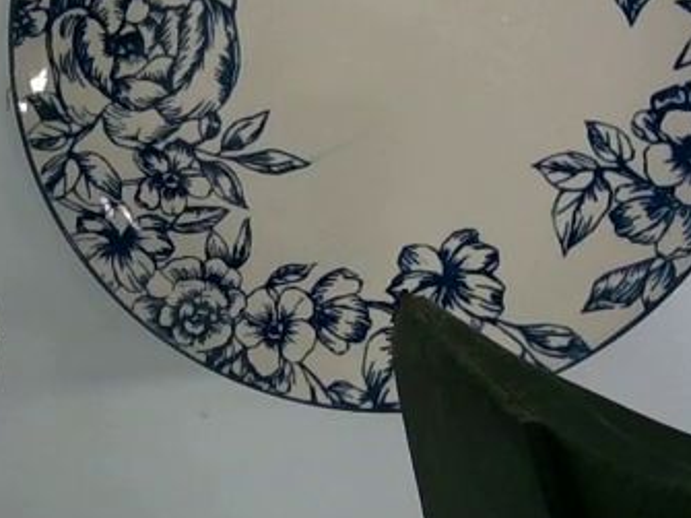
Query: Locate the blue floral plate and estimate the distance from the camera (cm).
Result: [397, 46], 24.8 centimeters
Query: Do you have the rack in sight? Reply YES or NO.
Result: NO
